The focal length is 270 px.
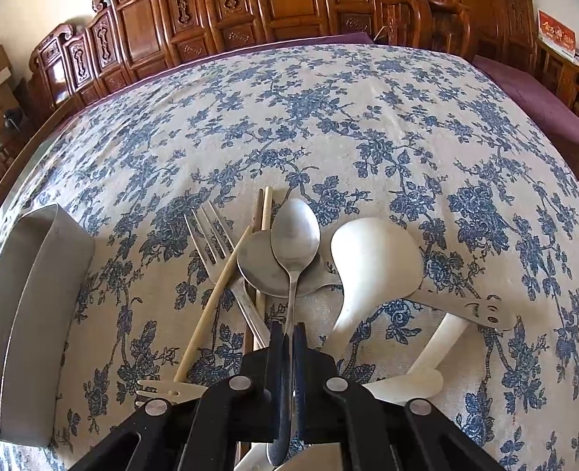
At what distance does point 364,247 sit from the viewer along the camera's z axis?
129 millimetres

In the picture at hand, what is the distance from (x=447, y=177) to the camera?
184 mm

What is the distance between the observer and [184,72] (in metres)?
0.463

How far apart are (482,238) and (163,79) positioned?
632mm

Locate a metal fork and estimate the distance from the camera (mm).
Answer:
(213, 242), 178 mm

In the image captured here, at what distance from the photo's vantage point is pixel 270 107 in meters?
0.281

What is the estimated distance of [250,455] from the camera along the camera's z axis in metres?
0.086

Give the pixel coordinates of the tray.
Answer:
(24, 320)

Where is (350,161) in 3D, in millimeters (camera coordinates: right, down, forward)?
(49, -60, 205)

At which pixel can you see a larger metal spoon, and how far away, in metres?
[261, 272], 0.147 metres

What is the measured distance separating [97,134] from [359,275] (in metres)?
0.518

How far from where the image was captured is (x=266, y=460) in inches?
3.38

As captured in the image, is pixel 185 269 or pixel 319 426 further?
pixel 185 269

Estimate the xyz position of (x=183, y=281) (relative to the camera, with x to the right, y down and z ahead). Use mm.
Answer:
(-69, 29, 163)

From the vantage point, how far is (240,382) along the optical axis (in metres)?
0.070

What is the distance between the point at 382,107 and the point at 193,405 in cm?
29.7

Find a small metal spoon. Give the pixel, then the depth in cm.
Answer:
(294, 237), 15.4 cm

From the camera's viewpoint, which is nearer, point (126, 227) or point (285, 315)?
point (285, 315)

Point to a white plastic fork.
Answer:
(167, 389)

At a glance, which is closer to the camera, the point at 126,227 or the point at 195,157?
the point at 126,227

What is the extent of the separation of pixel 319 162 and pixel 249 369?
0.555ft

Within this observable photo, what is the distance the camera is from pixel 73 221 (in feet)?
0.580

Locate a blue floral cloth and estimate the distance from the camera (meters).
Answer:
(332,115), 0.252 meters
